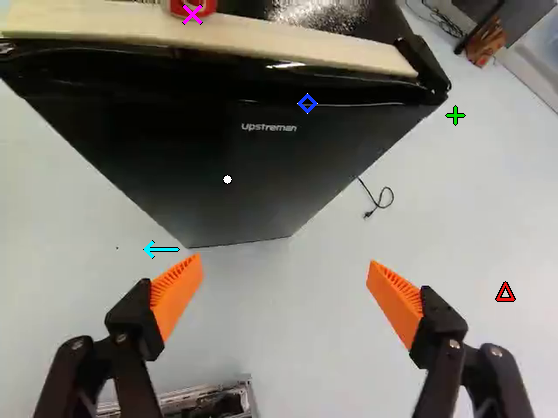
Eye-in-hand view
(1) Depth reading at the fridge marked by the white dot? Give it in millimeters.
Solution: Around 379 mm
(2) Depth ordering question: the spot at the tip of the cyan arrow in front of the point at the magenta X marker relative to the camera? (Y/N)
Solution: N
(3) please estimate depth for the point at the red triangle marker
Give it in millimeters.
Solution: Around 1238 mm
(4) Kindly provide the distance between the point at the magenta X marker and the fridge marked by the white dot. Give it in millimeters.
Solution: Around 222 mm
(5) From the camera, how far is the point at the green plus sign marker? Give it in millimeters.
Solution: Around 1718 mm
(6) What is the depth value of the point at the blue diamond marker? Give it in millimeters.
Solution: Around 249 mm
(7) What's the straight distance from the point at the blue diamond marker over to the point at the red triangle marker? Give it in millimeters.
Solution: Around 1737 mm
